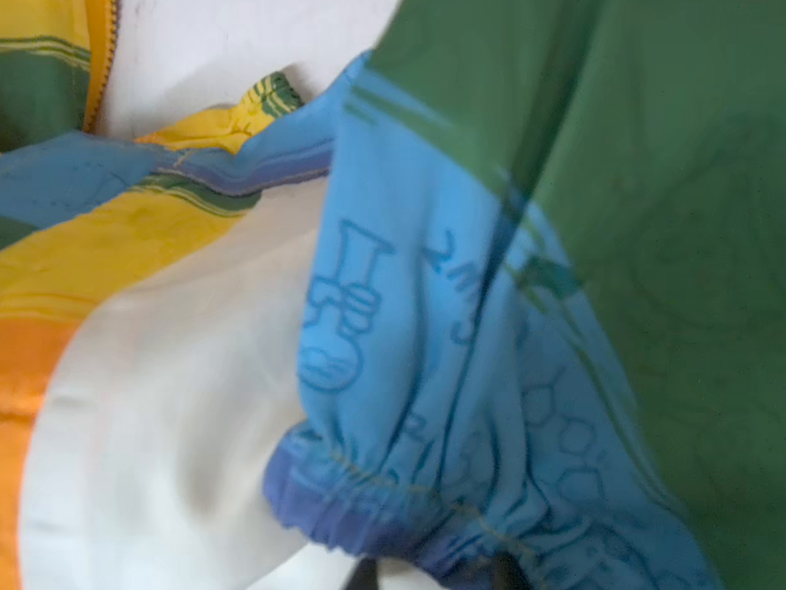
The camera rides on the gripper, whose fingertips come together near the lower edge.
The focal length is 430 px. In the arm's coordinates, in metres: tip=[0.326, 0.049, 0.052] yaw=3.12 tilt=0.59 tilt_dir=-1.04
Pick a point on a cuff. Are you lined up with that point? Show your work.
Cuff: pixel (377, 514)
Where the gripper would land: (438, 568)
Offset right in the image ≈ -0.011 m
Offset up in the image ≈ 0.013 m
Image right, in the arm's axes = (cos(yaw), sin(yaw)) = (cos(3.12), sin(3.12)) = (-1.000, 0.022)
Image up, in the arm's axes = (-sin(yaw), cos(yaw)) = (-0.022, -1.000)
Move = offset right × image right + offset up × image up = -0.011 × (-1.000, 0.022) + 0.013 × (-0.022, -1.000) = (0.011, -0.013) m
Goal = tip + move = (0.326, 0.049) + (0.011, -0.013) = (0.337, 0.036) m
Distance to move = √(0.011² + (-0.013)²) = 0.017 m
Lined up (within 0.02 m)? 0.017 < 0.02, so yes
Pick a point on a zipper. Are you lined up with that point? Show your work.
Zipper: pixel (99, 49)
Where the gripper would land: (438, 568)
Offset right in the image ≈ -0.160 m
Offset up in the image ≈ 0.167 m
Image right, in the arm's axes = (cos(yaw), sin(yaw)) = (cos(3.12), sin(3.12)) = (-1.000, 0.022)
Image up, in the arm's axes = (-sin(yaw), cos(yaw)) = (-0.022, -1.000)
Move = offset right × image right + offset up × image up = -0.160 × (-1.000, 0.022) + 0.167 × (-0.022, -1.000) = (0.156, -0.171) m
Goal = tip + move = (0.326, 0.049) + (0.156, -0.171) = (0.482, -0.122) m
Distance to move = √(0.156² + (-0.171)²) = 0.231 m
Lined up (within 0.02 m)? 0.231 ≥ 0.02, so no
